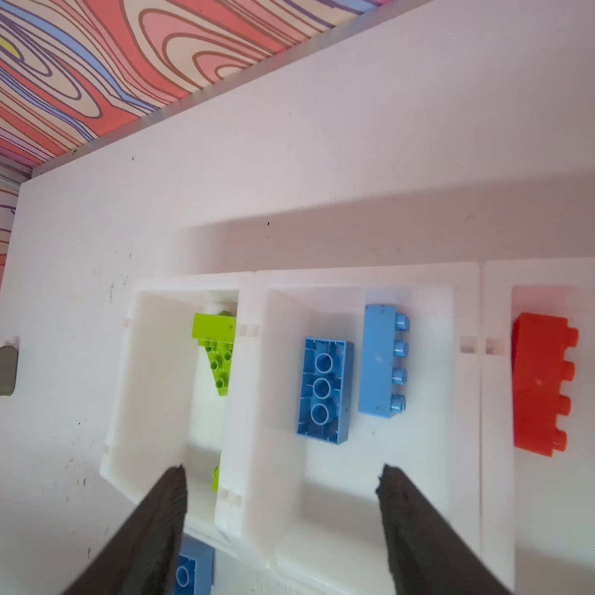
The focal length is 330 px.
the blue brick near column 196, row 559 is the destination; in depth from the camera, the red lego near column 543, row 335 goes farther
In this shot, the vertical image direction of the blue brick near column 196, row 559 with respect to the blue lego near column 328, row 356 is down.
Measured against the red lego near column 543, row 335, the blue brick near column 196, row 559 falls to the left in the image.
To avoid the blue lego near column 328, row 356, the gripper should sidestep left.
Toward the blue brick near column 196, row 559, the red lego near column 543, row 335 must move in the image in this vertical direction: down.
